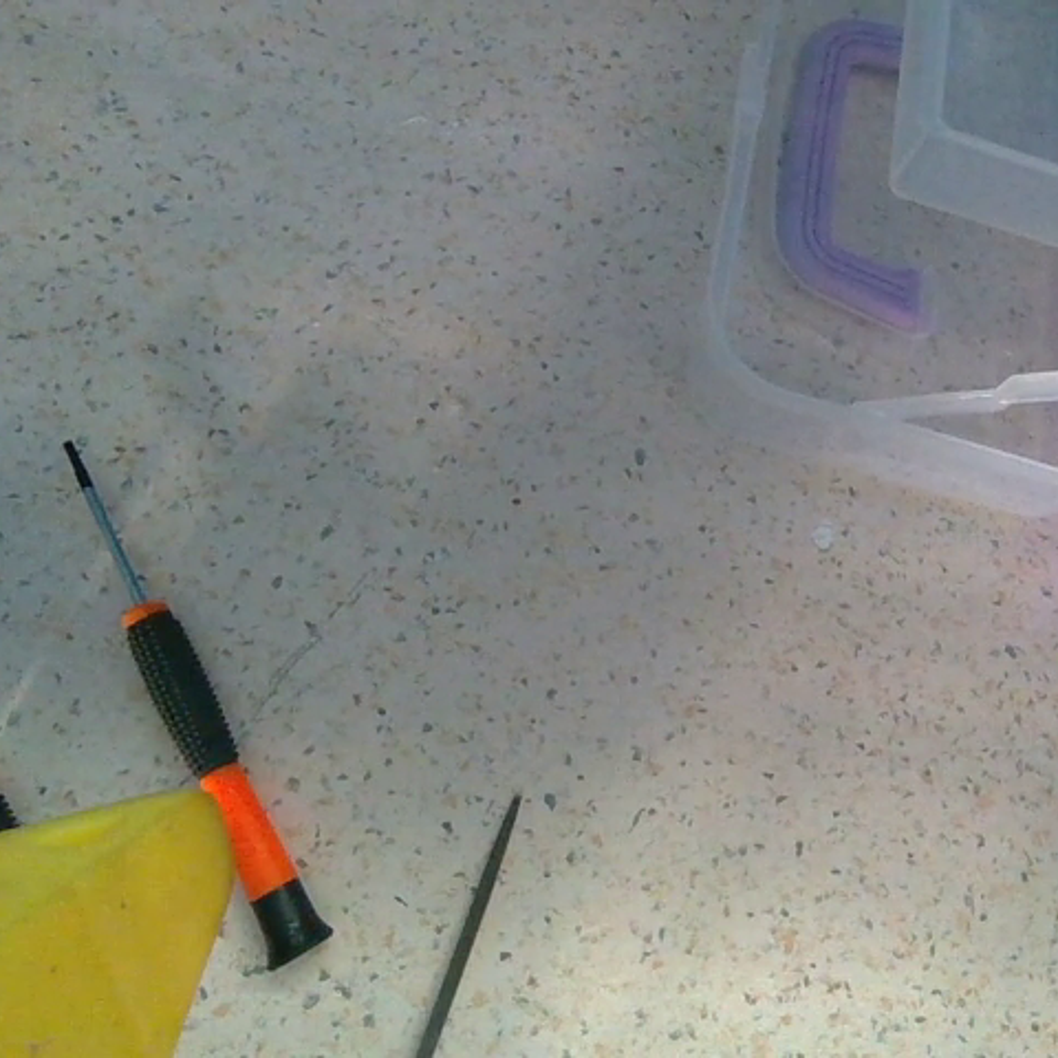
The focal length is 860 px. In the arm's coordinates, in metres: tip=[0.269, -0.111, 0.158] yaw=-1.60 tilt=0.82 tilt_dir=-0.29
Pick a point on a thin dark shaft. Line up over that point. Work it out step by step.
Thin dark shaft: pixel (472, 926)
Spot straight below the gripper: (510, 818)
Error right in the image ≈ -0.008 m
Error up in the image ≈ -0.026 m
Image right, in the arm's axes = (cos(yaw), sin(yaw)) = (cos(-1.60), sin(-1.60)) = (-0.029, -1.000)
Image up, in the arm's axes = (-sin(yaw), cos(yaw)) = (1.000, -0.029)
Move = error right × image right + error up × image up = -0.008 × (-0.029, -1.000) + (-0.026) × (1.000, -0.029) = (-0.026, 0.009) m
Target = tip + move = (0.269, -0.111) + (-0.026, 0.009) = (0.243, -0.102) m
Distance to move = √((-0.026)² + 0.009²) = 0.028 m
Lined up already (within 0.02 m)? 0.028 ≥ 0.02, so no
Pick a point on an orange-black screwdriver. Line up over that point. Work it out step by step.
Orange-black screwdriver: pixel (201, 728)
Spot straight below the gripper: (510, 818)
Error right in the image ≈ -0.078 m
Error up in the image ≈ 0.021 m
Image right, in the arm's axes = (cos(yaw), sin(yaw)) = (cos(-1.60), sin(-1.60)) = (-0.029, -1.000)
Image up, in the arm's axes = (-sin(yaw), cos(yaw)) = (1.000, -0.029)
Move = error right × image right + error up × image up = -0.078 × (-0.029, -1.000) + 0.021 × (1.000, -0.029) = (0.023, 0.077) m
Target = tip + move = (0.269, -0.111) + (0.023, 0.077) = (0.292, -0.034) m
Distance to move = √(0.023² + 0.077²) = 0.080 m
Lined up already (within 0.02 m)? 0.080 ≥ 0.02, so no
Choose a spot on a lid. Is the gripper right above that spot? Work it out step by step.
Lid: pixel (995, 287)
Spot straight below the gripper: (510, 818)
Error right in the image ≈ 0.170 m
Error up in the image ≈ 0.188 m
Image right, in the arm's axes = (cos(yaw), sin(yaw)) = (cos(-1.60), sin(-1.60)) = (-0.029, -1.000)
Image up, in the arm's axes = (-sin(yaw), cos(yaw)) = (1.000, -0.029)
Move = error right × image right + error up × image up = 0.170 × (-0.029, -1.000) + 0.188 × (1.000, -0.029) = (0.183, -0.175) m
Target = tip + move = (0.269, -0.111) + (0.183, -0.175) = (0.452, -0.286) m
Distance to move = √(0.183² + (-0.175)²) = 0.253 m
Lined up (within 0.02 m)? 0.253 ≥ 0.02, so no
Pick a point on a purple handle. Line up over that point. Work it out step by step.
Purple handle: pixel (851, 177)
Spot straight below the gripper: (510, 818)
Error right in the image ≈ 0.114 m
Error up in the image ≈ 0.226 m
Image right, in the arm's axes = (cos(yaw), sin(yaw)) = (cos(-1.60), sin(-1.60)) = (-0.029, -1.000)
Image up, in the arm's axes = (-sin(yaw), cos(yaw)) = (1.000, -0.029)
Move = error right × image right + error up × image up = 0.114 × (-0.029, -1.000) + 0.226 × (1.000, -0.029) = (0.223, -0.121) m
Target = tip + move = (0.269, -0.111) + (0.223, -0.121) = (0.492, -0.232) m
Distance to move = √(0.223² + (-0.121)²) = 0.254 m
Lined up already (within 0.02 m)? 0.254 ≥ 0.02, so no
